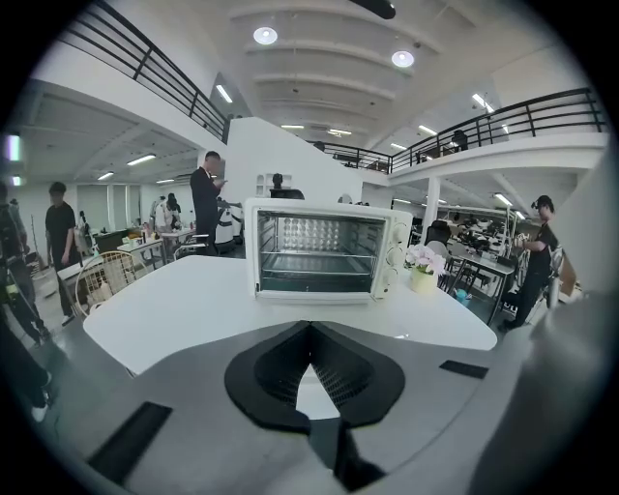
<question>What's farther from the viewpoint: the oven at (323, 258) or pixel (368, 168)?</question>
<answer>pixel (368, 168)</answer>
